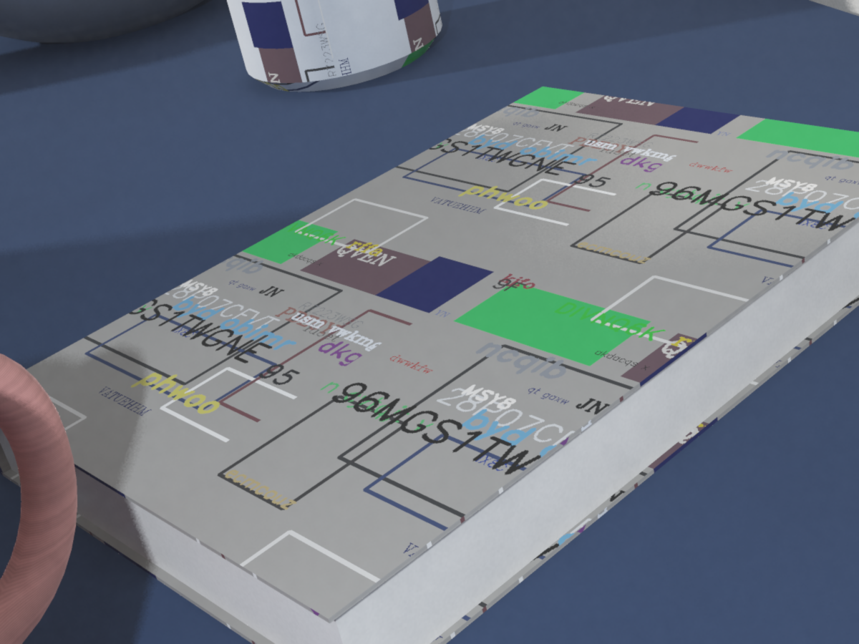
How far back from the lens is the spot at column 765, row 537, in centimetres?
25.1
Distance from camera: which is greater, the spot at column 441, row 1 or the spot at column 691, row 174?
spot at column 441, row 1
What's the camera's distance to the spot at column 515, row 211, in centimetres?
34.6
